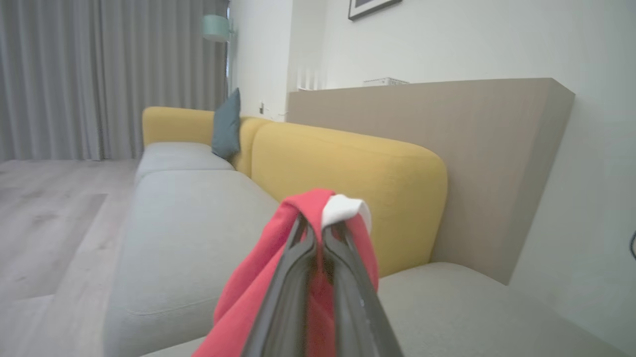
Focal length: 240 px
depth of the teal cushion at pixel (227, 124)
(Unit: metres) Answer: Approx. 1.70 m
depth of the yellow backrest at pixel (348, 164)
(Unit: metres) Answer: Approx. 0.76 m
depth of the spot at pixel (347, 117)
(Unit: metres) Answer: Approx. 1.24 m
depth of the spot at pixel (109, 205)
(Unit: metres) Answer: Approx. 1.63 m
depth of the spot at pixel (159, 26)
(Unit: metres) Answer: Approx. 2.75 m
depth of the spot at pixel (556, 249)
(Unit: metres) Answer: Approx. 0.76 m
